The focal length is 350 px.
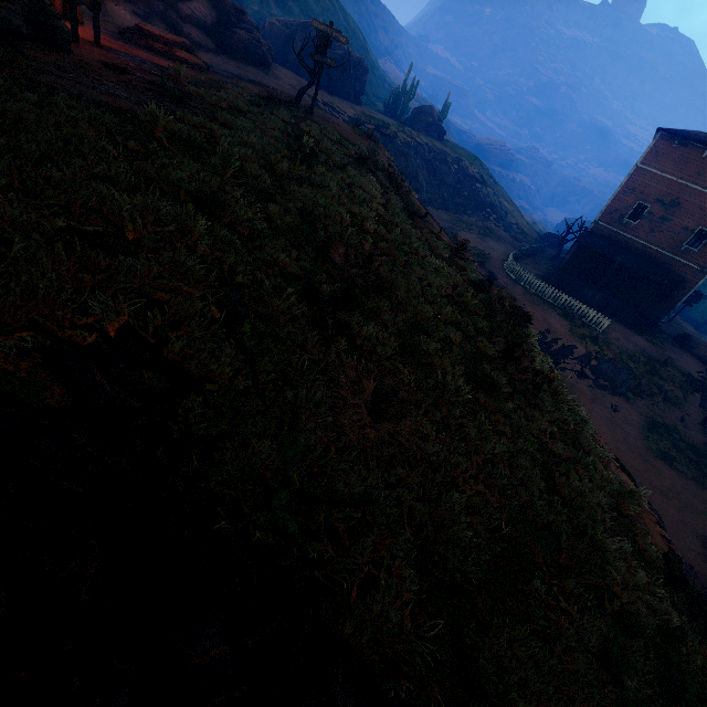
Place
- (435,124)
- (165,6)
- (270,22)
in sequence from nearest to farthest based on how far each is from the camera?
(165,6), (270,22), (435,124)

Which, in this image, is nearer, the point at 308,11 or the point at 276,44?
the point at 276,44

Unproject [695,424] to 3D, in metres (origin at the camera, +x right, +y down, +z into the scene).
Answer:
(20.25, 4.22, 20.94)

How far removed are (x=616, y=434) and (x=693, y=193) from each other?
711 inches

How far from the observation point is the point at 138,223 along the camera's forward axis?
302 cm

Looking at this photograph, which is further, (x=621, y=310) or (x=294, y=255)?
(x=621, y=310)

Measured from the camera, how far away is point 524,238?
42.4m

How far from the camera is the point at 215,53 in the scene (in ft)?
73.9

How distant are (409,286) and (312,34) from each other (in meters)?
44.1

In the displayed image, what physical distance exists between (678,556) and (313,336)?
739cm

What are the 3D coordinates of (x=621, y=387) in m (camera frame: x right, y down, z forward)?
(15.83, 1.99, 20.89)

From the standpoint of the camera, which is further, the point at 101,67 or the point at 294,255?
the point at 101,67

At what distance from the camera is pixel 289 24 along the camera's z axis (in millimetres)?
37719

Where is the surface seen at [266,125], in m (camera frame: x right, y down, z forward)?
(-2.39, -6.30, 9.76)

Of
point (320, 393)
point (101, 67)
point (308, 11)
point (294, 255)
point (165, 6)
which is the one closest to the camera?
point (320, 393)

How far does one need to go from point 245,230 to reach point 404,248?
3.93 meters

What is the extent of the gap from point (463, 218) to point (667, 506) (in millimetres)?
32089

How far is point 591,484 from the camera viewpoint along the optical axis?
18.1ft

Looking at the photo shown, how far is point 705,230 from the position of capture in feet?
76.8

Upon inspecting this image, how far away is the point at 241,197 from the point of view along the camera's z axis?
17.3 feet

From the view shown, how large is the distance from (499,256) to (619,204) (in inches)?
340

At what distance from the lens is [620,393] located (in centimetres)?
2072

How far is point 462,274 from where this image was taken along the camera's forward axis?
9477mm
